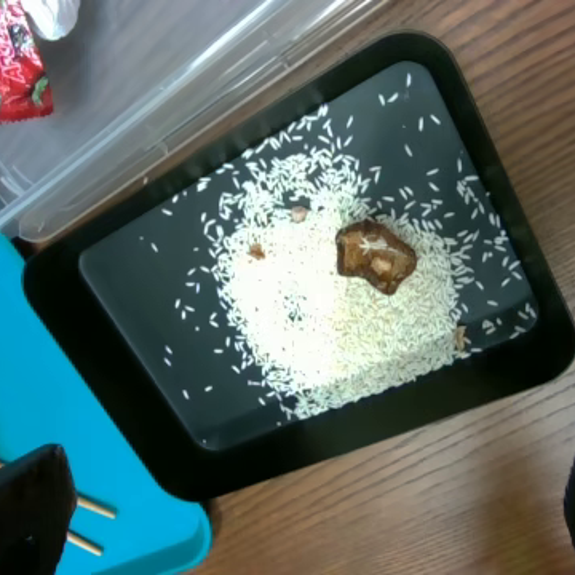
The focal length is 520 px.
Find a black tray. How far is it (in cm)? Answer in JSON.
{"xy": [198, 471], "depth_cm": 35.7}
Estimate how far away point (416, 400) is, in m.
0.315
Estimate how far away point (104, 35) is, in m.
0.286
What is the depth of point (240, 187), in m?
0.299
